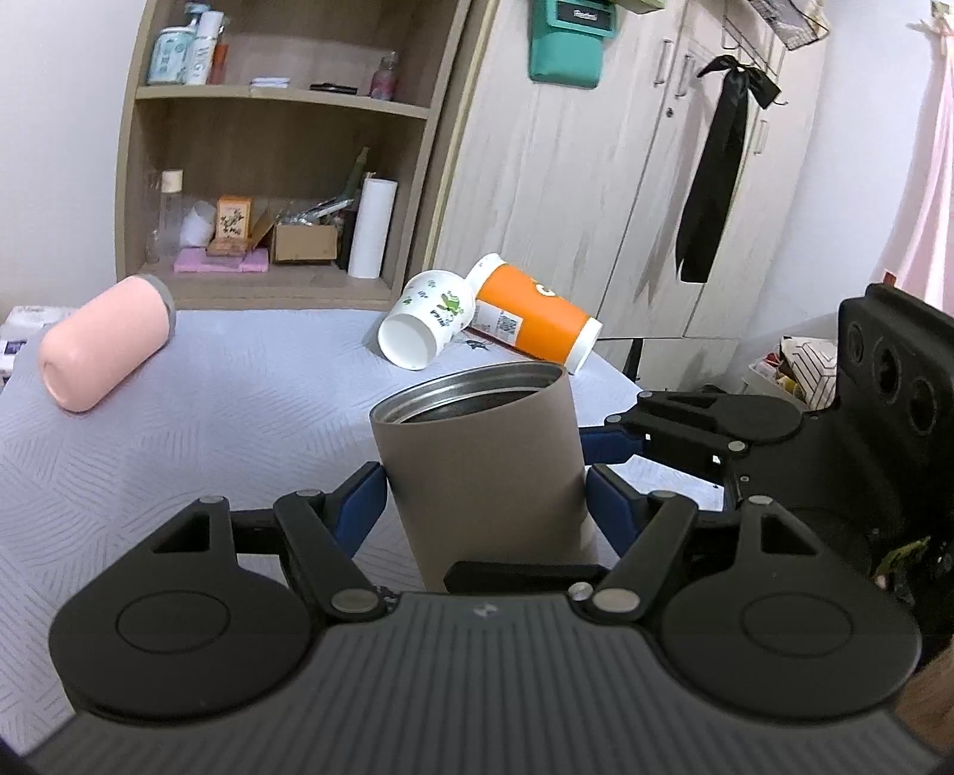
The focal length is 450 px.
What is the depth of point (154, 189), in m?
0.57
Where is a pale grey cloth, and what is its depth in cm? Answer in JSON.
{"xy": [253, 407], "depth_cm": 27.0}
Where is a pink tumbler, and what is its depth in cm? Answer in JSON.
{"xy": [137, 329], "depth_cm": 24.0}
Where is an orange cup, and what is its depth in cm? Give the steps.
Pixel: (522, 313)
Endpoints: (466, 279), (586, 357)
Apparent size = √((586 − 466)² + (357 − 279)²) = 143 px
Physical size ≈ 13.9 cm
Depth = focal length × physical size / apparent size = 450 × 13.9 / 143 = 43.7 cm
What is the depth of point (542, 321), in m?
0.42
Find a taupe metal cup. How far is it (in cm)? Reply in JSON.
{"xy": [482, 453], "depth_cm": 12.1}
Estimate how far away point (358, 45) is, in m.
0.70
